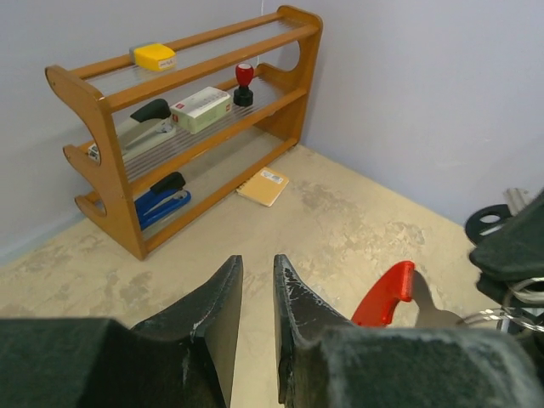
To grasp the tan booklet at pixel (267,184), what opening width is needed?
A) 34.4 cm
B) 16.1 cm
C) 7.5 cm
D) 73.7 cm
C) 7.5 cm
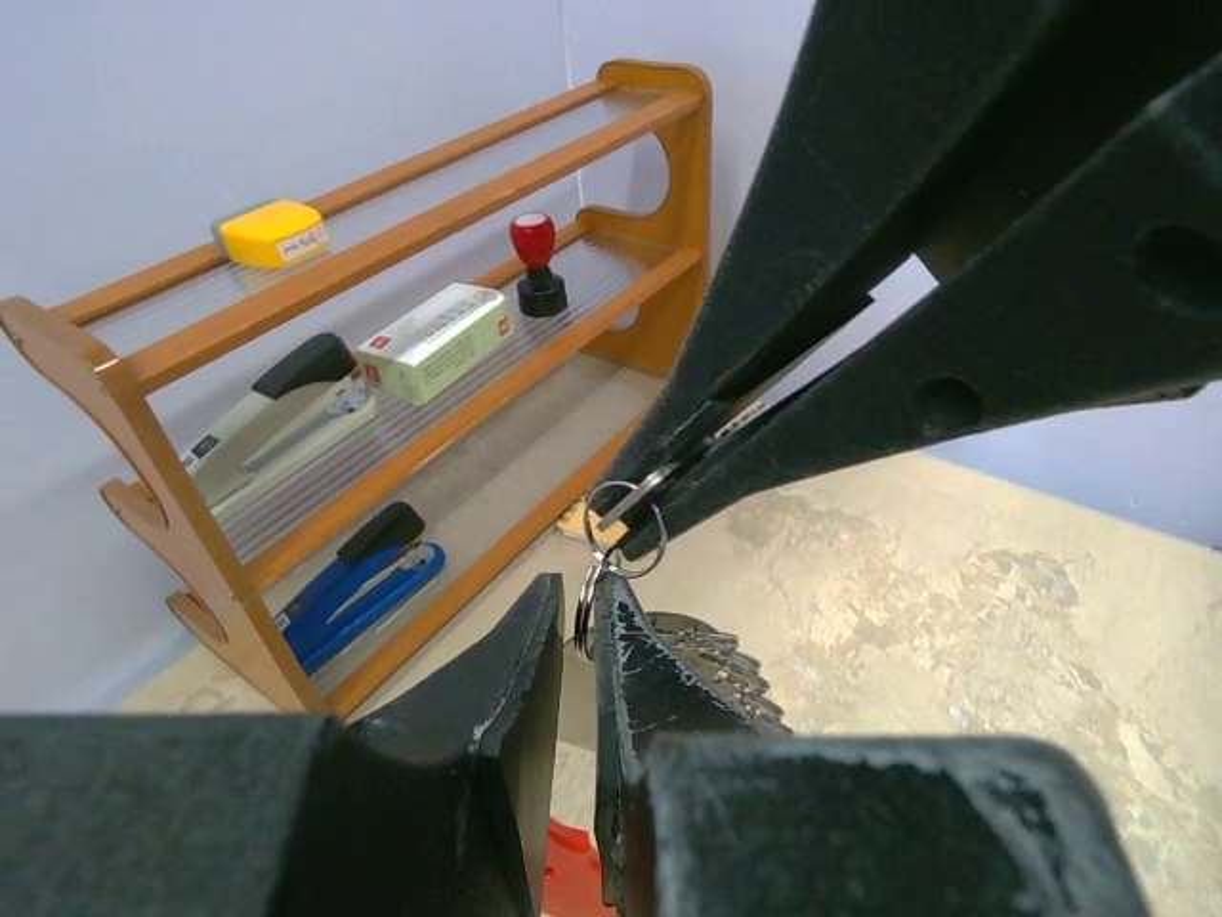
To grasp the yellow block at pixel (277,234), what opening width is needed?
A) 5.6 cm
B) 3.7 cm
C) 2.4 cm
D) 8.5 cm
A) 5.6 cm
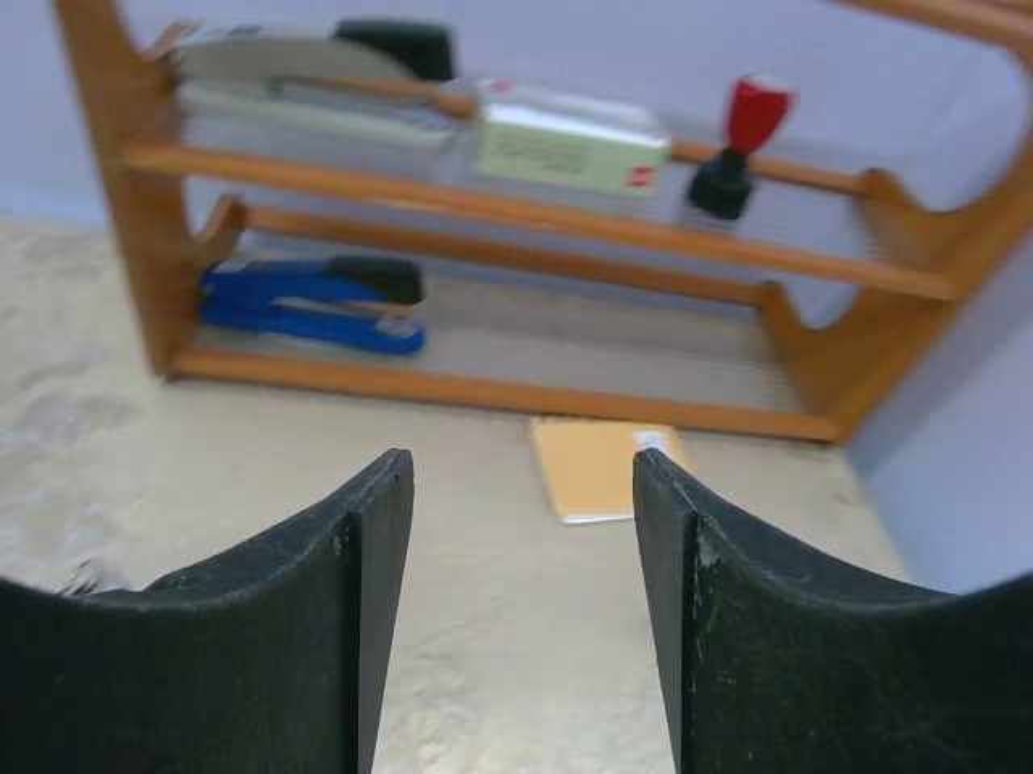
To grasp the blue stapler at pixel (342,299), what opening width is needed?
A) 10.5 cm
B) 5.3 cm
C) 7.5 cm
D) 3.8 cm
B) 5.3 cm
